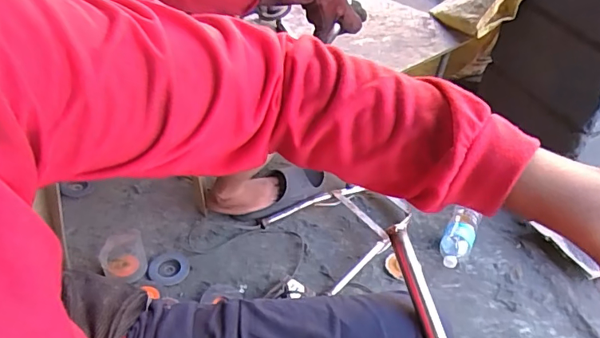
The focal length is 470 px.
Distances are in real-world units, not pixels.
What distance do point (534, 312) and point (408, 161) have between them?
3.427 ft

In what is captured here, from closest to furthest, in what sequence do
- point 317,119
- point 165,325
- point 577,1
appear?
point 317,119 → point 165,325 → point 577,1

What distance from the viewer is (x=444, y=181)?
0.934ft

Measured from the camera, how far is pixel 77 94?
0.719 feet

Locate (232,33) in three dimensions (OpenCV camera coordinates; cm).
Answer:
(-4.4, -8.8, 30.6)

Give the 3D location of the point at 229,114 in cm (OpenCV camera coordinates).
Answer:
(-4.5, -3.4, 29.4)

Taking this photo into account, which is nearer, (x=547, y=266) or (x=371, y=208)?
(x=547, y=266)

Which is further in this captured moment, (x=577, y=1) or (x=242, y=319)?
(x=577, y=1)

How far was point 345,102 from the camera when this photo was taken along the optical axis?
12.17 inches

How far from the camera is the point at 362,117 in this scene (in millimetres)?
309

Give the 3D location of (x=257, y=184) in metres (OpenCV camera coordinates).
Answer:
(-0.119, 0.043, 1.297)

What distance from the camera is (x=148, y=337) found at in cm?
45.7

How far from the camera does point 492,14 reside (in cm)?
127.5

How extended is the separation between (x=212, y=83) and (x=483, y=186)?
0.175m

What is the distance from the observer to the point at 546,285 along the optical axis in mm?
1197

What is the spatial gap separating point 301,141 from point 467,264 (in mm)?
1059

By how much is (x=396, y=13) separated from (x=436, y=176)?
1387 mm

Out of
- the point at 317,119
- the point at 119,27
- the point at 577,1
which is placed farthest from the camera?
the point at 577,1

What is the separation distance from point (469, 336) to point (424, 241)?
0.970ft

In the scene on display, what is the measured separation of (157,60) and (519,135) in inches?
8.56

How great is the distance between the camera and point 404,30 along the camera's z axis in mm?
1416

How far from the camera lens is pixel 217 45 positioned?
11.24 inches

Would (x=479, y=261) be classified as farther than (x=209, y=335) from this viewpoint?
Yes
